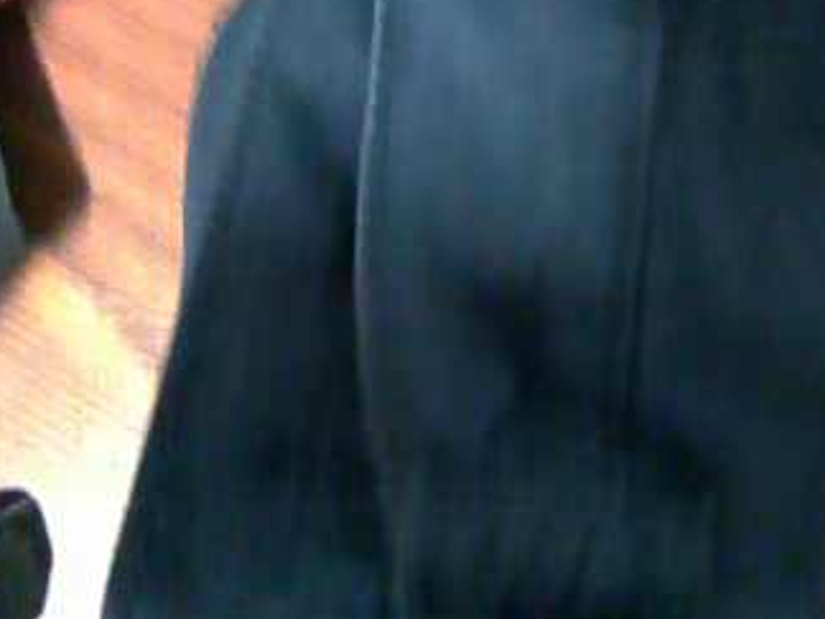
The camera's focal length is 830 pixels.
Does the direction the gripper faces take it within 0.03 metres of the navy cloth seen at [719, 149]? no
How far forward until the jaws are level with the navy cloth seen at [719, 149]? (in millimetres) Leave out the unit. 75
